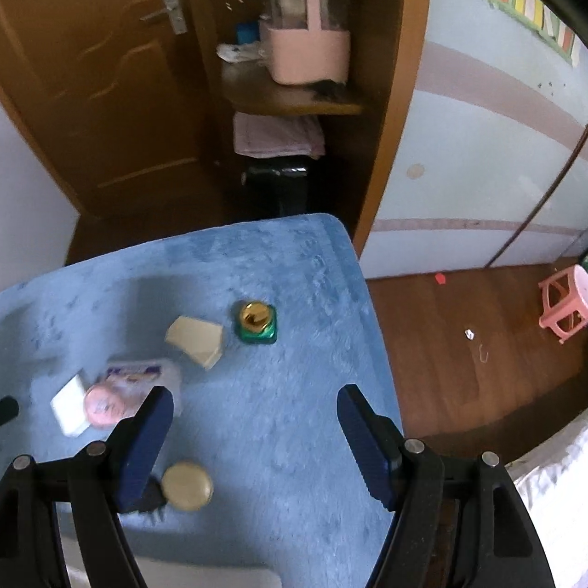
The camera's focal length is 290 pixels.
Q: If the camera photo were rotated 180 degrees, which side of the brown door seen at 90,105 would the round tan lid seen at 187,486 appear on: left or right?
A: Left
Q: If you index the photo as a matrix with rows counted from the top, does the block seen at 197,339 sit in an earlier row than the round tan lid seen at 187,486?
A: Yes
Q: Suppose a camera move to centre the round tan lid seen at 187,486 is too large. Which side of centre will the round tan lid seen at 187,486 end up on, right or left?
A: Right
Q: If image x increased to the left instead, would the x of the brown door seen at 90,105 minus the x of the block seen at 197,339 be positive or negative?
A: Positive
